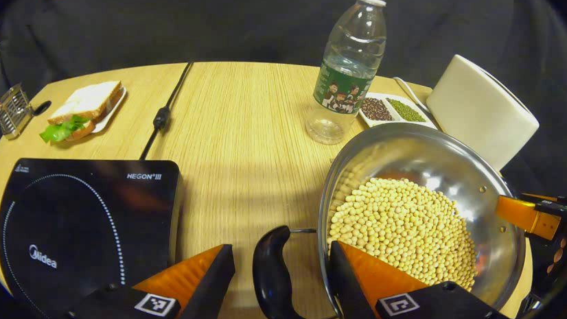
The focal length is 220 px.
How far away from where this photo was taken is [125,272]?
10.9 centimetres

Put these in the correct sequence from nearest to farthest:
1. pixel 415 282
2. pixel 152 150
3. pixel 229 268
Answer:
1. pixel 415 282
2. pixel 229 268
3. pixel 152 150

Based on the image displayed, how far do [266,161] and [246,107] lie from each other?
12.1 cm

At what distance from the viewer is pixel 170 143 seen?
0.26m

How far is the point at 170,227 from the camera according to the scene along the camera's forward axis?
14.5 centimetres

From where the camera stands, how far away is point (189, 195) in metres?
0.22

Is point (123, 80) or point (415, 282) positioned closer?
point (415, 282)

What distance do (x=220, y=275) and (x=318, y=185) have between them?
172 millimetres

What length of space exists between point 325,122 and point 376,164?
0.297ft

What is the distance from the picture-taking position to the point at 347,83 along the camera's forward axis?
220 mm

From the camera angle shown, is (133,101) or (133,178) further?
(133,101)

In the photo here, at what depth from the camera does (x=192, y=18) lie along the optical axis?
12.26 inches

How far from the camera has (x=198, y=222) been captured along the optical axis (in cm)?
20.1

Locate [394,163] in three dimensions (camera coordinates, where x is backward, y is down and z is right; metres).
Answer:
(-0.238, 0.007, 0.134)

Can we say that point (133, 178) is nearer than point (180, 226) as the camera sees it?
Yes

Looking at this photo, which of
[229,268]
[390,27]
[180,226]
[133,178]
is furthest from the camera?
[390,27]

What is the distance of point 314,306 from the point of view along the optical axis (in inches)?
6.35

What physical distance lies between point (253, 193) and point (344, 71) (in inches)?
7.15

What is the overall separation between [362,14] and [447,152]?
0.21 m

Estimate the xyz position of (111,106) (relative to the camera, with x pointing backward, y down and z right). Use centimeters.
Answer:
(-26.4, -9.6, -28.3)

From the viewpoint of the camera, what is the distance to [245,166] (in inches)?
10.15

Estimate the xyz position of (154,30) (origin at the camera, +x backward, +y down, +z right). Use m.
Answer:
(-0.313, -0.303, -0.266)

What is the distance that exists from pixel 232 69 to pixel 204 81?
0.07 meters
